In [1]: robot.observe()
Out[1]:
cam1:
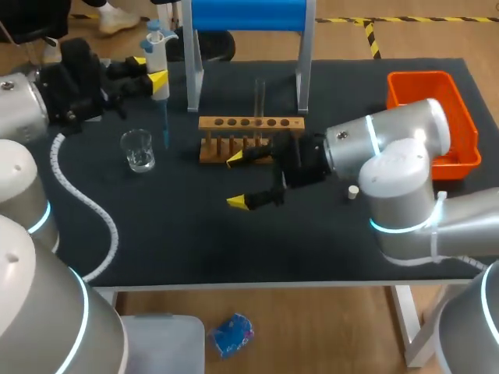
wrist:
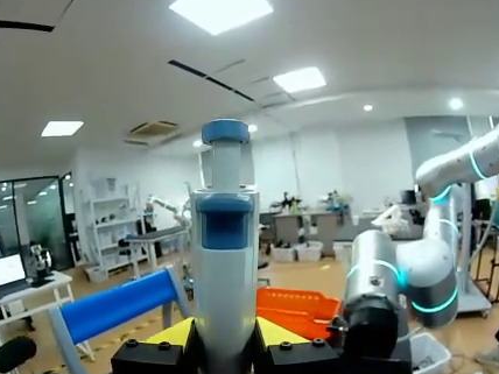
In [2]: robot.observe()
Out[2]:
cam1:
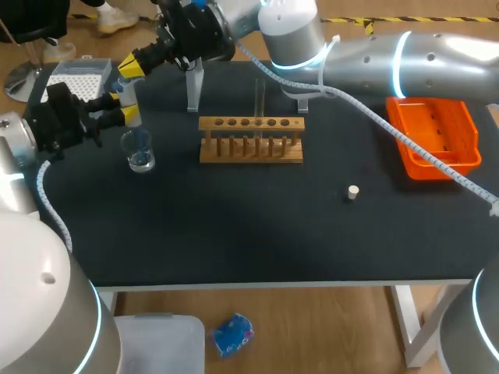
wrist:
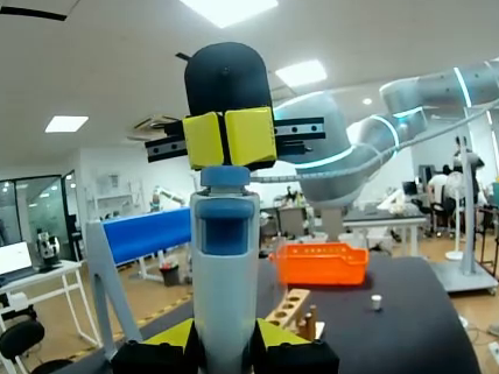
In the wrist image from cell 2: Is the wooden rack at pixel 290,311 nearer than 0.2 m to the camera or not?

No

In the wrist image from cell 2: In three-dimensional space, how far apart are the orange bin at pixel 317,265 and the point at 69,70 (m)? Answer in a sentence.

The distance of the orange bin at pixel 317,265 from the point at 69,70 is about 2.77 m.

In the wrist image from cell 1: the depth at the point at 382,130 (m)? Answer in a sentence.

The estimated depth of the point at 382,130 from the camera is 4.76 m.

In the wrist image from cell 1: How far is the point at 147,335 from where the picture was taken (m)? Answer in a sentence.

The point at 147,335 lies at roughly 1.81 m from the camera.

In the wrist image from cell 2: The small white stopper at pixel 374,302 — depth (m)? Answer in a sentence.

The picture puts the small white stopper at pixel 374,302 at a depth of 0.45 m.

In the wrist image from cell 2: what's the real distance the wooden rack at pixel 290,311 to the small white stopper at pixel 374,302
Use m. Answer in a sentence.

The small white stopper at pixel 374,302 lies at a distance from the wooden rack at pixel 290,311 of about 0.24 m.

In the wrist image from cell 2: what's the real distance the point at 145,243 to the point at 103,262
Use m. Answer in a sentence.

The point at 145,243 and the point at 103,262 sit about 0.09 m from each other.

